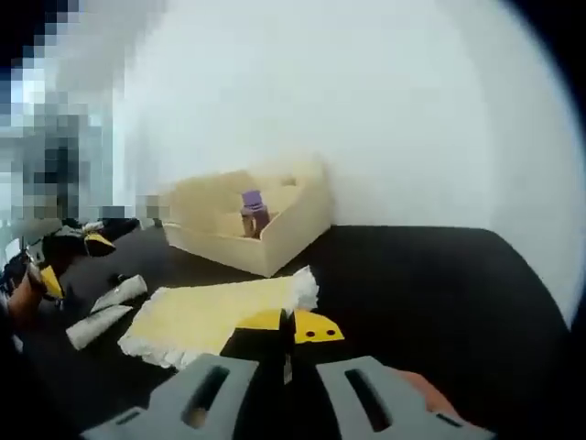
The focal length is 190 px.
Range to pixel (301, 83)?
36.4 centimetres
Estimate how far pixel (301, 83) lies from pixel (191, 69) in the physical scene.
51.5 centimetres
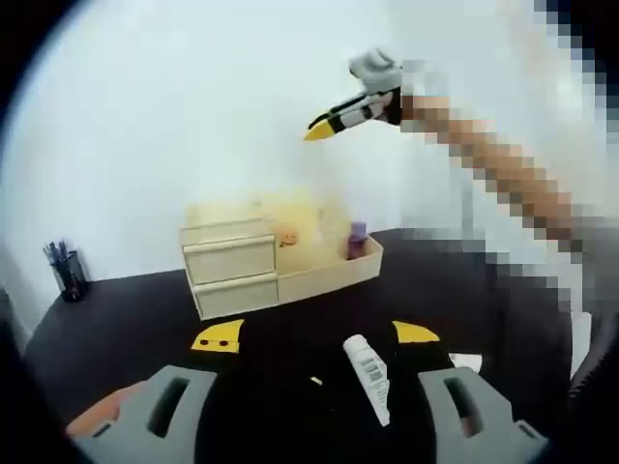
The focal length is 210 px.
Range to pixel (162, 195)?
35.8 centimetres
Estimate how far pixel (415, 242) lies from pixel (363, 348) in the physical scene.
49.8 centimetres
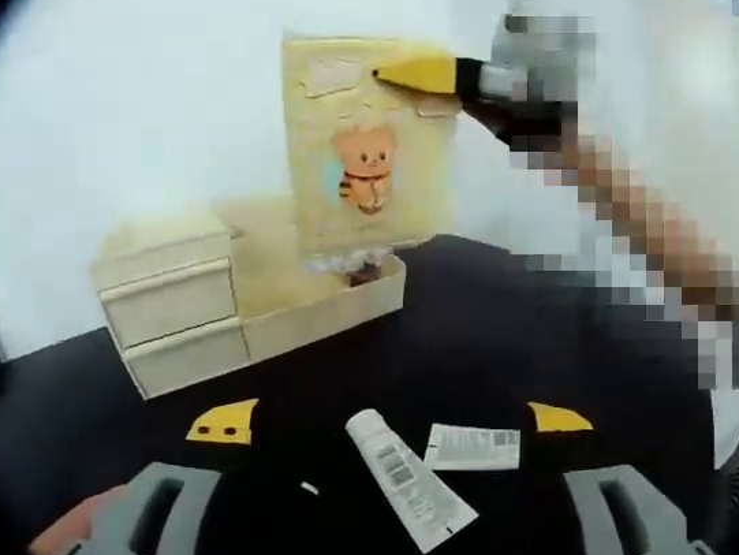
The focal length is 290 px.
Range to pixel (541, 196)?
53.4 centimetres
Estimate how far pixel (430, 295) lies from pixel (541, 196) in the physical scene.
36.2 centimetres
